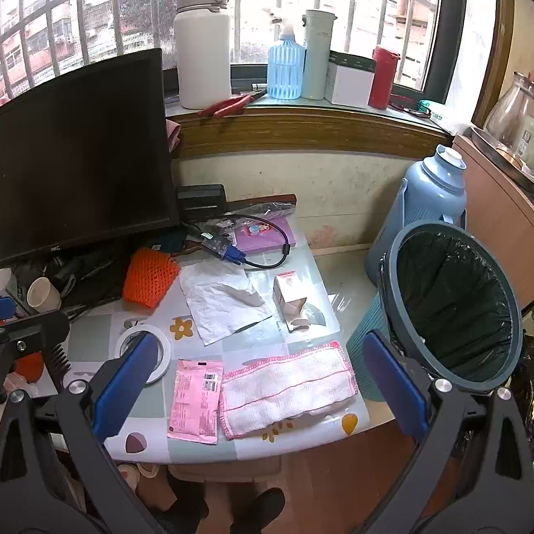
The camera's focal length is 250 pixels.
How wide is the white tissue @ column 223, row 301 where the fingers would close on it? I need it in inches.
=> Somewhere near 4.6 inches.
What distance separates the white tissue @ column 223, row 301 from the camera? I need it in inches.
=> The white tissue @ column 223, row 301 sits about 17.1 inches away.
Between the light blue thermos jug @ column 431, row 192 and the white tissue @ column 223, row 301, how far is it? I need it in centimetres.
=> My estimate is 43.3 centimetres.
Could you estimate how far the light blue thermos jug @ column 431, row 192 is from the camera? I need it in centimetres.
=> It's roughly 37.9 centimetres from the lens.
